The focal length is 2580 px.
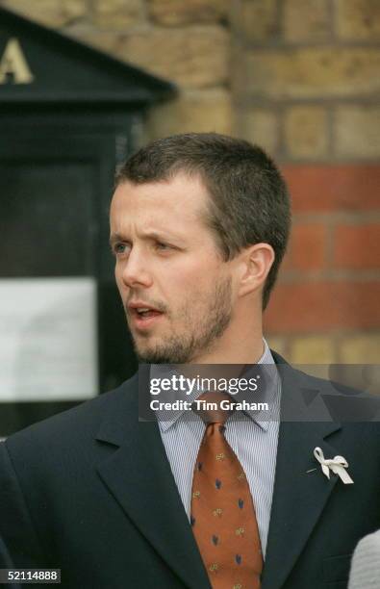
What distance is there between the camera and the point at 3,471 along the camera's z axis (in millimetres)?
5027

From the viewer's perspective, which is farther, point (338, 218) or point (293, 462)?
point (338, 218)

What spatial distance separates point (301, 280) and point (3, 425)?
1.03 metres

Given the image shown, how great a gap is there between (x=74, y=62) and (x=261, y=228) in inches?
93.0

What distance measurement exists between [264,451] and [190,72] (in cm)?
287

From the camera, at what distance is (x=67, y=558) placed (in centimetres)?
485

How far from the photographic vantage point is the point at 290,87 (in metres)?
8.07

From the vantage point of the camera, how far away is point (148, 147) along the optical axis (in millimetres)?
5289

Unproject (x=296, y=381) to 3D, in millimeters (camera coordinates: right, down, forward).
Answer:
(218, 178, 5273)

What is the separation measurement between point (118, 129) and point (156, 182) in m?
2.68

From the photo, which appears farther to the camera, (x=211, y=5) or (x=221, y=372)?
(x=211, y=5)

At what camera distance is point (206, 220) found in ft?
16.8

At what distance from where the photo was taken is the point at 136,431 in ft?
16.6

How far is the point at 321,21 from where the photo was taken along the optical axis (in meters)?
8.09

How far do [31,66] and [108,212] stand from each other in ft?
1.70

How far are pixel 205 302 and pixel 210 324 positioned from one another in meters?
0.04

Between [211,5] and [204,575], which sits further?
[211,5]

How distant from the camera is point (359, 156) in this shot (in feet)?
26.7

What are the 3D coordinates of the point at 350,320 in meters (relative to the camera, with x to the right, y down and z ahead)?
(0.50, 0.08, 8.11)

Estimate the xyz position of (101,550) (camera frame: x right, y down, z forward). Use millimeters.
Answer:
(-165, 477, 4820)

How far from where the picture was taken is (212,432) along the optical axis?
4973mm
